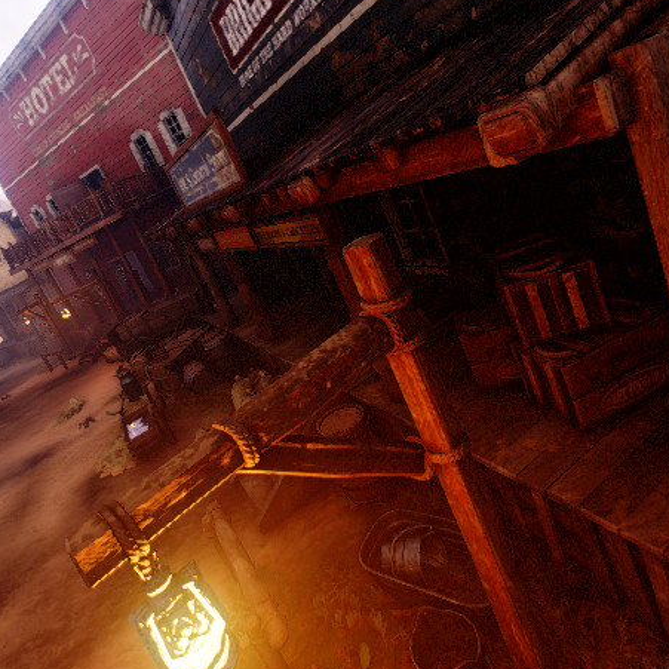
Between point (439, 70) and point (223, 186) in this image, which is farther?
point (223, 186)

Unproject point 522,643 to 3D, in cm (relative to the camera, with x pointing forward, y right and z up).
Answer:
(290, 99, -165)

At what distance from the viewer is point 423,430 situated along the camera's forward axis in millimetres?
2499

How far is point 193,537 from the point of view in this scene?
6.45 m

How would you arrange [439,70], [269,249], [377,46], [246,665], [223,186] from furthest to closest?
[269,249]
[223,186]
[377,46]
[246,665]
[439,70]

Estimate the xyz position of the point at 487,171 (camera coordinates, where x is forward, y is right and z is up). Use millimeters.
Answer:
(5045, 1576, 1737)

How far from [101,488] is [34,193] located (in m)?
20.3

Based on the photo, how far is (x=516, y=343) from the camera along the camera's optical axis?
442cm

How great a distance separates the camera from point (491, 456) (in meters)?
4.21

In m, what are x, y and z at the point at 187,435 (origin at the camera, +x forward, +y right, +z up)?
(9.24, -2.91, -1.93)

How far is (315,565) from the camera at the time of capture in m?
5.28

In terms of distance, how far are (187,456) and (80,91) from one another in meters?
21.3

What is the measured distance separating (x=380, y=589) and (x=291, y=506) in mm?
1736

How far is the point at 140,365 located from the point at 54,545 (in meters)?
5.07

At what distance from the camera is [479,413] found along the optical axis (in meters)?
4.77

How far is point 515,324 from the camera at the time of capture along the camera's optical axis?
4.14 meters

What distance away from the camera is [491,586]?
2838 mm

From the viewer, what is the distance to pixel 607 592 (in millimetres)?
3906

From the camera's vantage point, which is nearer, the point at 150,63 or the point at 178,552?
the point at 178,552

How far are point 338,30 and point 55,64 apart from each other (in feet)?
59.3

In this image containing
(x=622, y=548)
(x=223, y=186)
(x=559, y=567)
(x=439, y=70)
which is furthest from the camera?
(x=223, y=186)

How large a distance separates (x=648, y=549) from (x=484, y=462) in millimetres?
1231

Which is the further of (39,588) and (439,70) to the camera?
(39,588)
